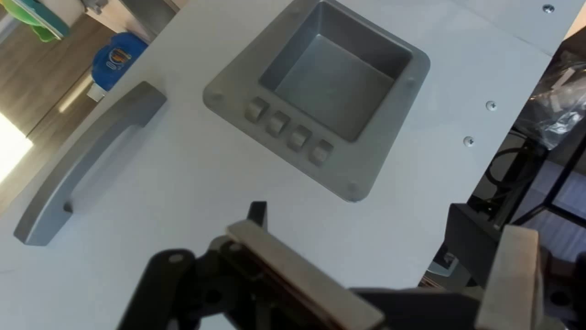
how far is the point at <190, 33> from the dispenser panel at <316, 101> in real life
10.5cm

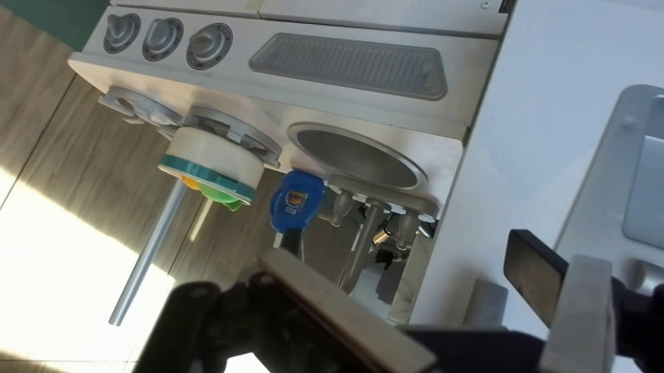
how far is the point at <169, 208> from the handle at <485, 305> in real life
65.1cm

